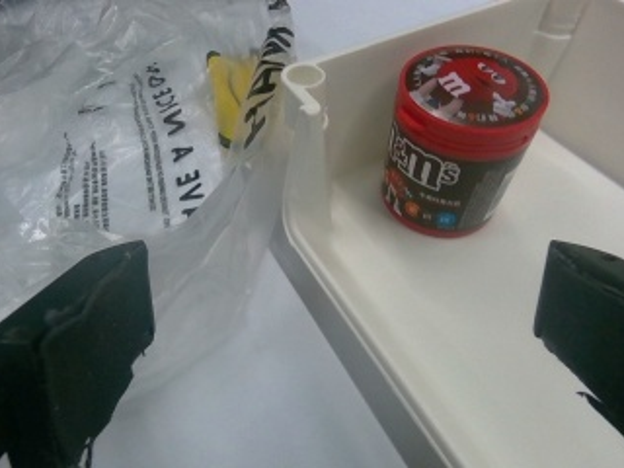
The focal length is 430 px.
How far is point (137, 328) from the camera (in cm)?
8.1
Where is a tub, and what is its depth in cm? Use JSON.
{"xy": [465, 137], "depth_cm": 17.2}
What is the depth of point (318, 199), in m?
0.201
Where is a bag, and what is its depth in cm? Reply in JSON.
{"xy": [41, 147], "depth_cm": 25.8}
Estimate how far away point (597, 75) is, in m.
0.242
